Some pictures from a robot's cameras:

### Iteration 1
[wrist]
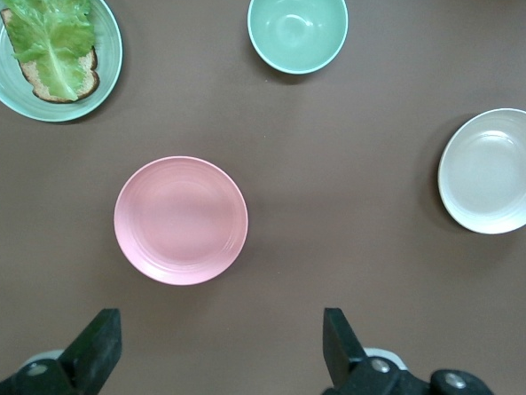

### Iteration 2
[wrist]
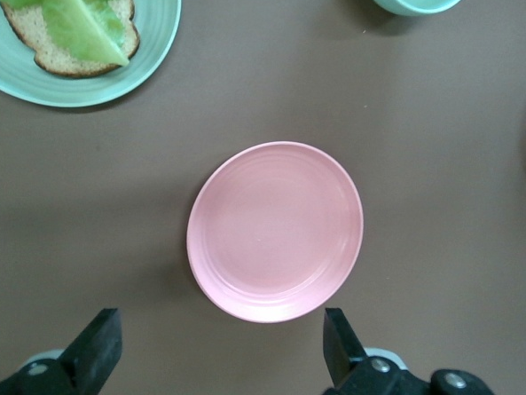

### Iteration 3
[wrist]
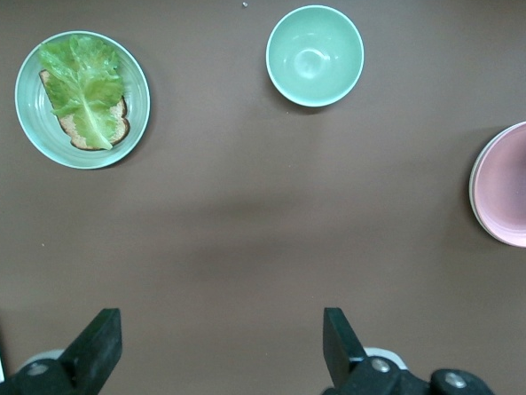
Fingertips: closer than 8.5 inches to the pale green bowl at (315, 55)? no
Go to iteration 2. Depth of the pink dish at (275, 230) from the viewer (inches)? 15.3 inches
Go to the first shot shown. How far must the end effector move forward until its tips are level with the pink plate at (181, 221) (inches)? 14.6 inches
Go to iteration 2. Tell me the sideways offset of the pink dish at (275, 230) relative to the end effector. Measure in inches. 1.7 inches right
